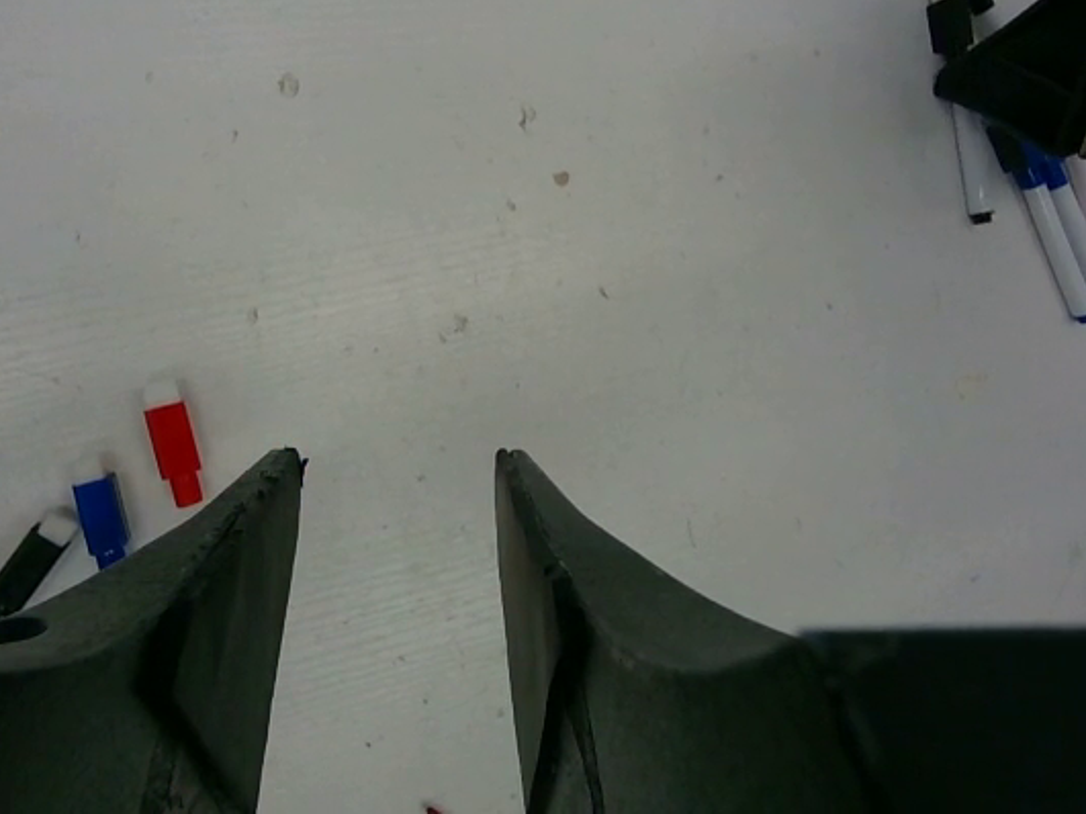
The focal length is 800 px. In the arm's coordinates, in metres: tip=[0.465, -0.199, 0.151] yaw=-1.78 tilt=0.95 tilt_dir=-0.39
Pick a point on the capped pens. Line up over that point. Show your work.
Capped pens: pixel (1058, 242)
Going straight down, the gripper lands at: (325, 429)
Offset right in the picture ≈ 0.343 m
Offset up in the picture ≈ 0.086 m
Picture right, in the arm's axes = (cos(yaw), sin(yaw)) = (cos(-1.78), sin(-1.78)) = (-0.208, -0.978)
Picture up, in the arm's axes = (-sin(yaw), cos(yaw)) = (0.978, -0.208)
Move = offset right · picture right + offset up · picture up = 0.343 · (-0.208, -0.978) + 0.086 · (0.978, -0.208) = (0.013, -0.353) m
New position = tip + move = (0.465, -0.199) + (0.013, -0.353) = (0.478, -0.552) m
Length of the move = √(0.013² + (-0.353)²) = 0.353 m
Lined up already (within 0.02 m)? 0.353 ≥ 0.02, so no
